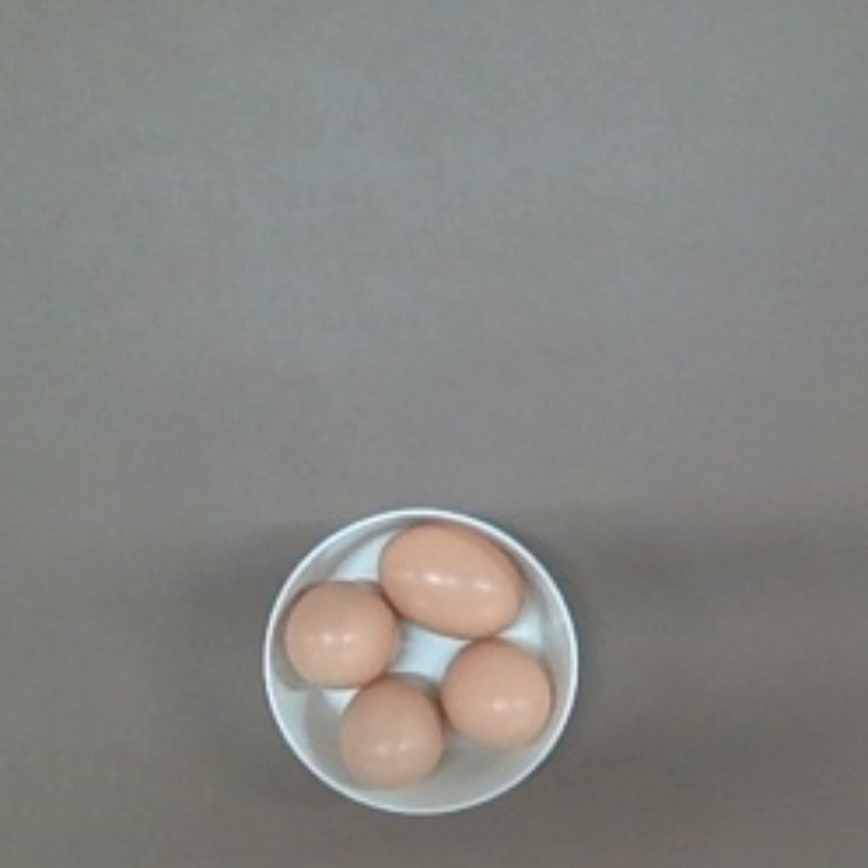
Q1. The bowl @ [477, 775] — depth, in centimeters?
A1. 53.2 cm

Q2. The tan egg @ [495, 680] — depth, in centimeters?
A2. 51.7 cm

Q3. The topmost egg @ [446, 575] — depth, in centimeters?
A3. 51.4 cm

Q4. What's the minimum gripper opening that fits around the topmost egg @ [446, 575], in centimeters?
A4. 3.9 cm

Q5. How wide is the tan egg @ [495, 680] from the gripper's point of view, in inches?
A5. 1.7 in

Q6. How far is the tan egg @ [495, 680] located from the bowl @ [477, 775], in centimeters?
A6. 4.1 cm

